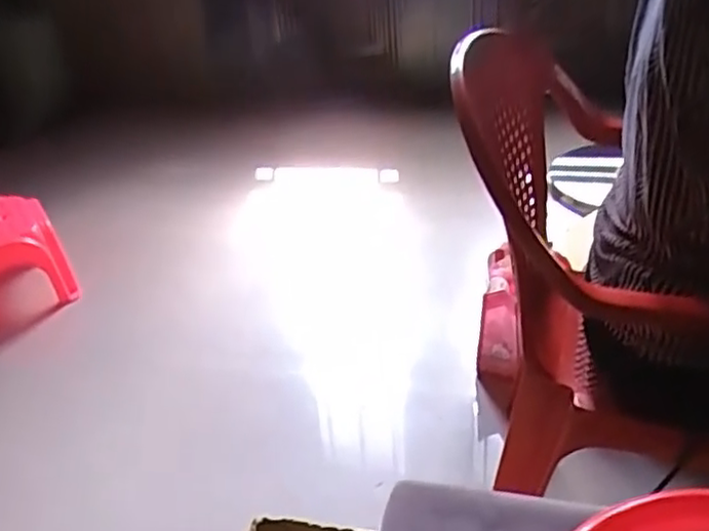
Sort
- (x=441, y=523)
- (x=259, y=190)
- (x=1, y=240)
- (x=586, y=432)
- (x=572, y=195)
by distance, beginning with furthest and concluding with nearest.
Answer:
(x=259, y=190), (x=572, y=195), (x=1, y=240), (x=586, y=432), (x=441, y=523)

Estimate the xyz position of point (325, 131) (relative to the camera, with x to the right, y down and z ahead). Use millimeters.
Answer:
(-113, -524, 2753)

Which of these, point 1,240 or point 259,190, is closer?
point 1,240

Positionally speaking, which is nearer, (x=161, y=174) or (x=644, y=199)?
(x=644, y=199)

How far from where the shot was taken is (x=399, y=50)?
246.1 cm

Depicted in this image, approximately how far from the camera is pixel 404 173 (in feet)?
8.52

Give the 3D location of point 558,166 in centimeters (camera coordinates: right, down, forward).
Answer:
(66.0, -32.1, 231.3)

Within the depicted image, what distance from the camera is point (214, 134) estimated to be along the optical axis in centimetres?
248.3

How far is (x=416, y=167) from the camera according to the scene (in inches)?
99.92

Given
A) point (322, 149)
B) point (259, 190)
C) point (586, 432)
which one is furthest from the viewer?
point (322, 149)

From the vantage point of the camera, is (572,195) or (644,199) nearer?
(644,199)

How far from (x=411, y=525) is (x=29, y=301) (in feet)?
4.92

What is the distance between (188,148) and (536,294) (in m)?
1.85

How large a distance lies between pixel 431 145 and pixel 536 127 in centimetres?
145.6

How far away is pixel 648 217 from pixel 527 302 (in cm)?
26.8

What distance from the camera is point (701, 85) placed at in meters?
0.64

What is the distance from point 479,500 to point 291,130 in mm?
2433

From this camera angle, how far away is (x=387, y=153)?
2.56 meters

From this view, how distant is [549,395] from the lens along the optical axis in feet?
2.87

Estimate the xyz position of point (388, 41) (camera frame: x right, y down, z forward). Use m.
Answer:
(0.111, -0.742, 2.338)

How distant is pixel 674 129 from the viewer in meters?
0.68

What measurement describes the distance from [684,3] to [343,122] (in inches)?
81.76

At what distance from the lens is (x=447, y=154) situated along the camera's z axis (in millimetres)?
2530
